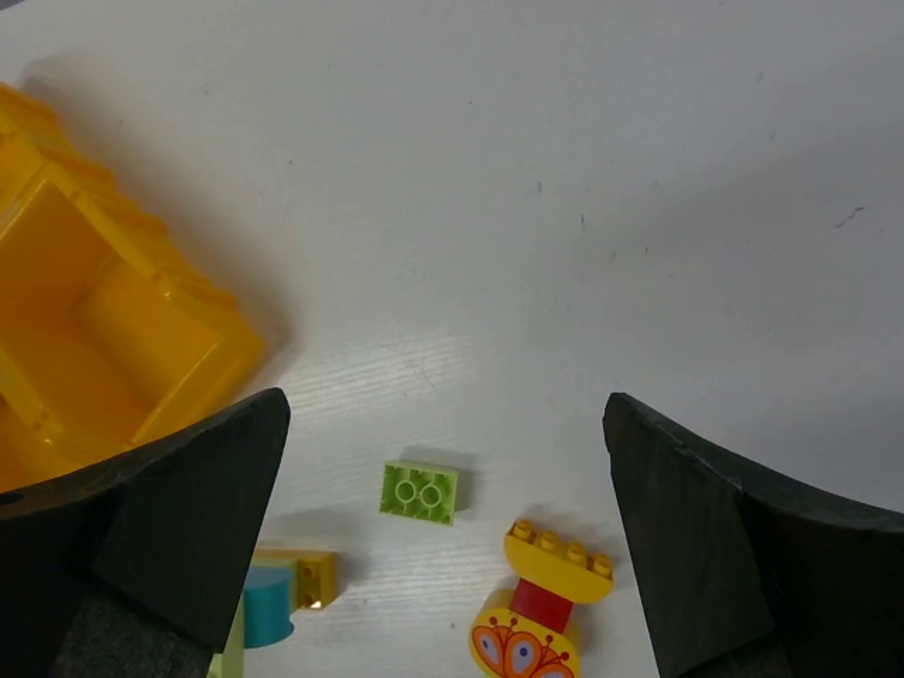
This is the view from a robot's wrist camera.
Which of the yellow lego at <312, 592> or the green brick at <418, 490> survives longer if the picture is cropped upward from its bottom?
The green brick
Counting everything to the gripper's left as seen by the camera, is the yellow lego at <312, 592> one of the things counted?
Yes
